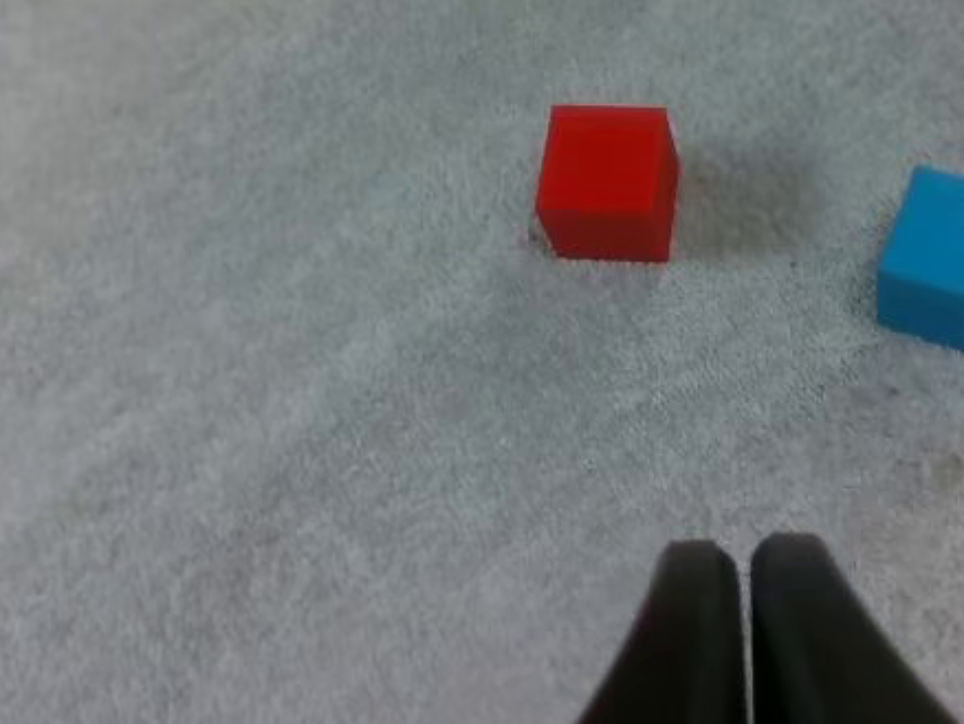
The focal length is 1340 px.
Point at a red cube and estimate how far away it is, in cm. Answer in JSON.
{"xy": [608, 183], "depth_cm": 42.1}
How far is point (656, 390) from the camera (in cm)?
43.2
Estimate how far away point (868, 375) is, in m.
0.426
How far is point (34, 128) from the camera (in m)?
0.510
